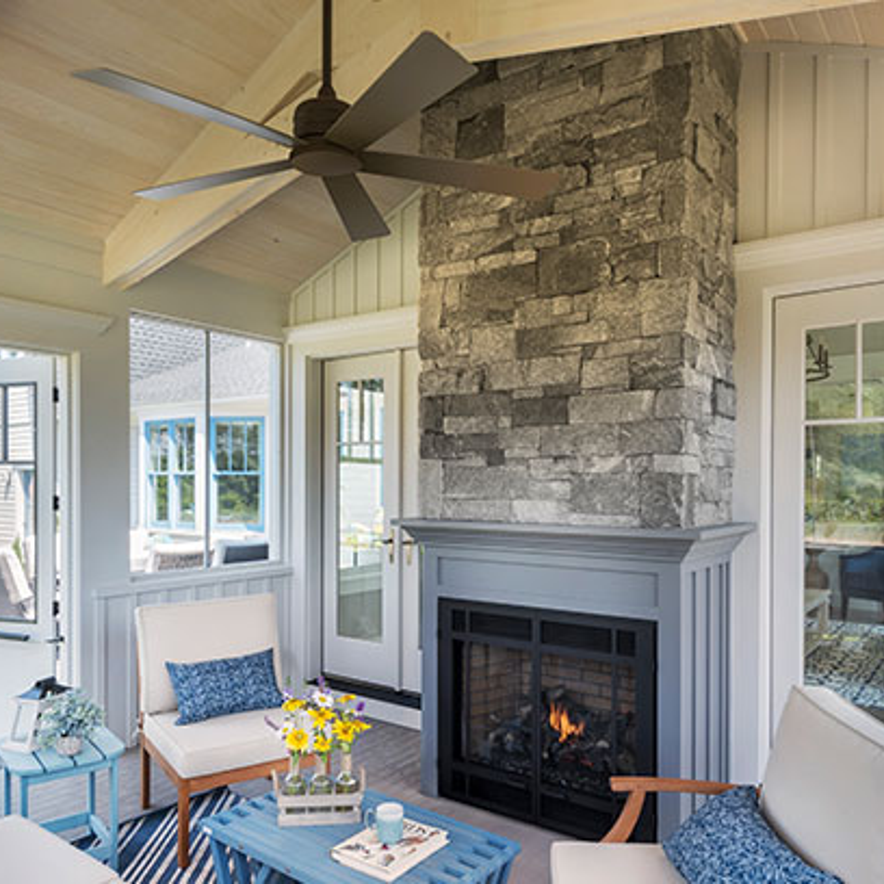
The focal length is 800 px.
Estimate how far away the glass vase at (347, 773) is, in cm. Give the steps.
Edges: (347, 746), (347, 794)
True size ≈ 15.0 cm
Apparent size = 794 − 746 = 48 px
Distance from the camera = focal length × true size / apparent size = 800 × 15.0 / 48 = 250.0 cm
